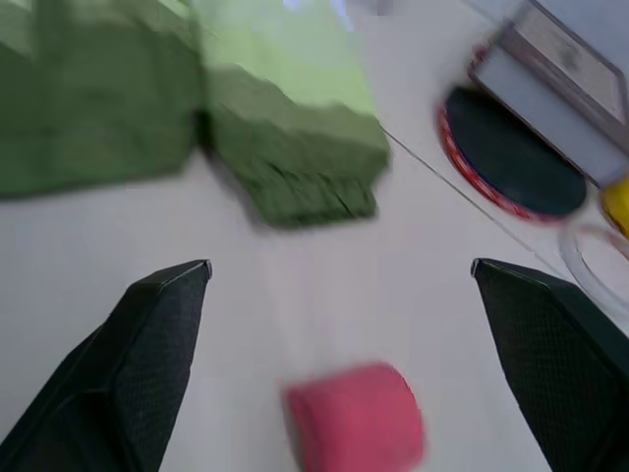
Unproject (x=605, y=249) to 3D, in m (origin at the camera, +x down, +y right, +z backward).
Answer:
(0.012, 0.261, -0.338)

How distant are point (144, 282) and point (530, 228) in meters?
0.323

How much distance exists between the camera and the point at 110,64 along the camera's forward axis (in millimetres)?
212

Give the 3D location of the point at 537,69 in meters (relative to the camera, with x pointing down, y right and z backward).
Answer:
(-0.148, 0.203, -0.342)

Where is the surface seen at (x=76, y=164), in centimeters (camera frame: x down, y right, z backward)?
(-3.5, -11.4, -18.9)

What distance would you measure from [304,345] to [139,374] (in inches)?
5.35

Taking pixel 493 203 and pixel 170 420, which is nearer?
pixel 170 420

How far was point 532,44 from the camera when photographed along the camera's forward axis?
0.371 meters

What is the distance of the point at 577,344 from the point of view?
64mm

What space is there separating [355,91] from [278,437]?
252mm

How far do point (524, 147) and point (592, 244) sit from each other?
10.5cm

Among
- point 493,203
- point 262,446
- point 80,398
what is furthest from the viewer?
point 493,203

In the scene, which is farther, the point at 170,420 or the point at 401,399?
the point at 401,399

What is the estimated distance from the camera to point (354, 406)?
160 mm

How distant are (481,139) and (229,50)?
0.225 metres

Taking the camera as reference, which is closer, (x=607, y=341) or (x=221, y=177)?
(x=607, y=341)

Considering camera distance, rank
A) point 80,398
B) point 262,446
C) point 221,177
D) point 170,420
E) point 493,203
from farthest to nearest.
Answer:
point 493,203 > point 221,177 > point 262,446 > point 170,420 > point 80,398

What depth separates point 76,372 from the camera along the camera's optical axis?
5.7 cm

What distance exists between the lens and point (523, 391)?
79 mm

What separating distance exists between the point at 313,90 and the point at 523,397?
24.6 cm

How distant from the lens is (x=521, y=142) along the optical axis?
14.36 inches

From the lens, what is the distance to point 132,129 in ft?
0.671

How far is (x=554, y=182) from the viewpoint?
35.4cm
